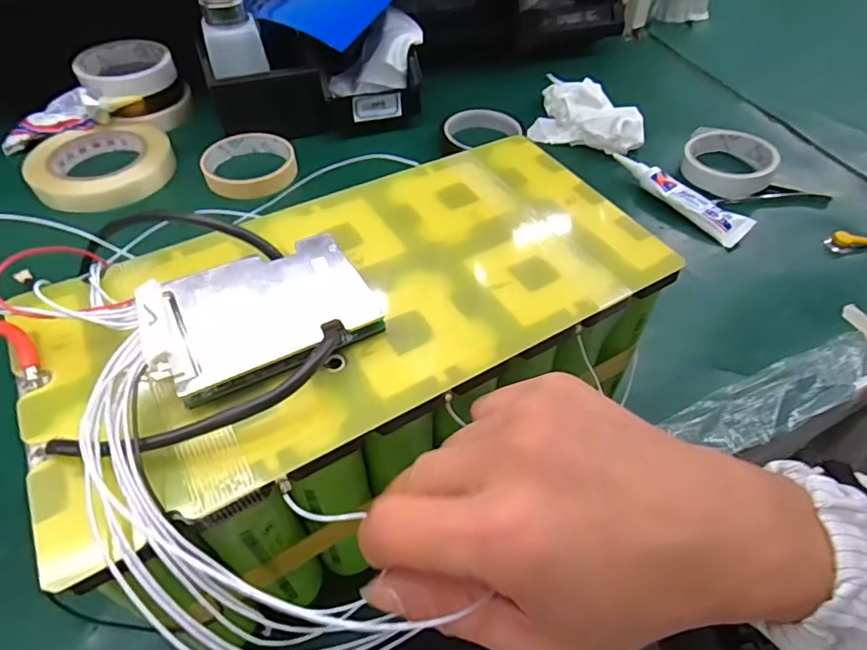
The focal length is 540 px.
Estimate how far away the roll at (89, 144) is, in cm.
52.0
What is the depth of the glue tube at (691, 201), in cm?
51.9
